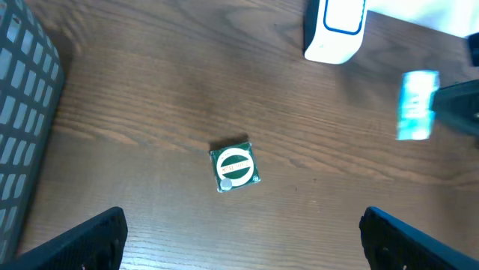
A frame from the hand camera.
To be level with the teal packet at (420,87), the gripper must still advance 20.0 cm.
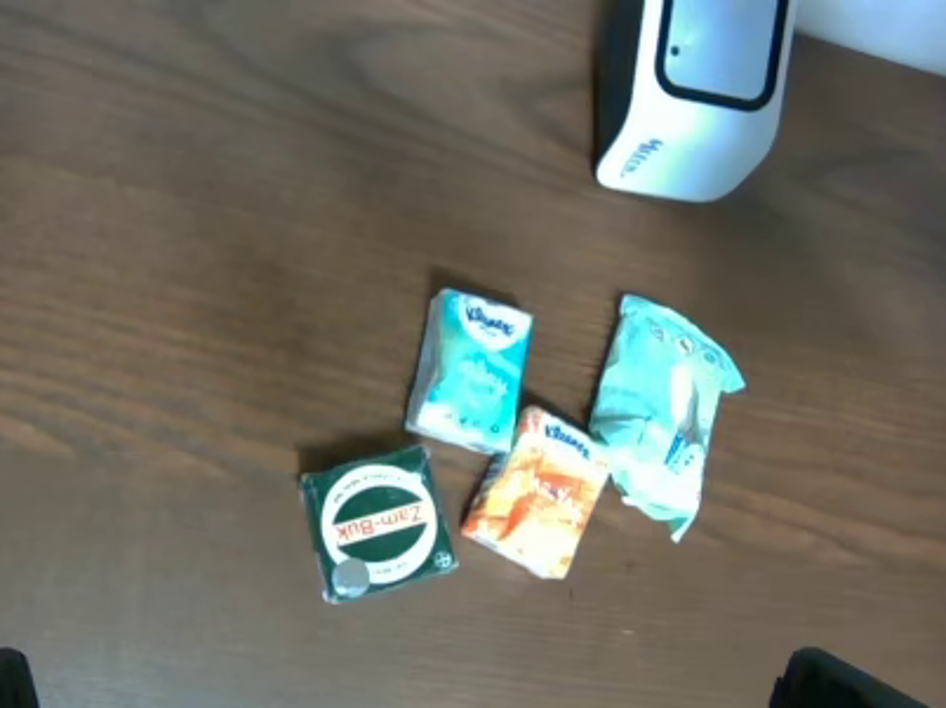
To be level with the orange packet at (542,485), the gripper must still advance 25.4 cm.
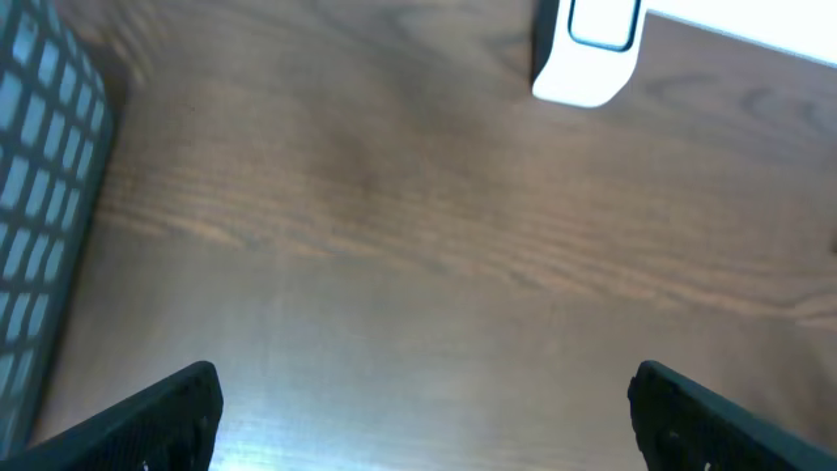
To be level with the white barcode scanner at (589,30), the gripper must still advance 37.1 cm.
